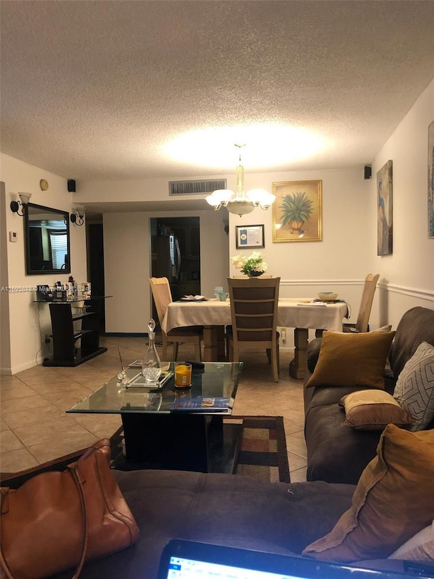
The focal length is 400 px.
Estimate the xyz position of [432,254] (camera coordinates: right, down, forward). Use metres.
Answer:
(1.49, -0.24, 2.78)

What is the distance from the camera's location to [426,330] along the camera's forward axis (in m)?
2.09

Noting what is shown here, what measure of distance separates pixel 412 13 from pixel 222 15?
97 cm

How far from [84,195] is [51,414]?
11.8ft

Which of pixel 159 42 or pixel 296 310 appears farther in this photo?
pixel 296 310

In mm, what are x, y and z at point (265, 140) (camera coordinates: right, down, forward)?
(490, -1500, 4078)

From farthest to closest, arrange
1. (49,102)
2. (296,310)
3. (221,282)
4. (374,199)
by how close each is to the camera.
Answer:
(221,282)
(374,199)
(296,310)
(49,102)

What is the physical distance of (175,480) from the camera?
131cm

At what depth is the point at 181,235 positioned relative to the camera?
24.3ft

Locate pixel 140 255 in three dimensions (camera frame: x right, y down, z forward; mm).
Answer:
(-1286, -567, 6746)

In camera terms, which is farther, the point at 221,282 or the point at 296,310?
the point at 221,282

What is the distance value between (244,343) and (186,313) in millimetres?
772

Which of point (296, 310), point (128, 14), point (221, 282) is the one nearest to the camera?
point (128, 14)

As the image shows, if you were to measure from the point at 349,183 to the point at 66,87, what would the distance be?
3.75 meters

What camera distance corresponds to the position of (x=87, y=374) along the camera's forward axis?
4.39 metres

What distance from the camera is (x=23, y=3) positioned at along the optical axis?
6.31ft

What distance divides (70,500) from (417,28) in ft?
8.76

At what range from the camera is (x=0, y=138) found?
12.8ft

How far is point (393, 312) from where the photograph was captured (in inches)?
159

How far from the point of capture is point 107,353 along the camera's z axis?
5.52 meters

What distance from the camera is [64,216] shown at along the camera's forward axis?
554cm

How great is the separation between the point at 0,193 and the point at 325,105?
137 inches

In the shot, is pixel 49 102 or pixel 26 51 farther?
pixel 49 102
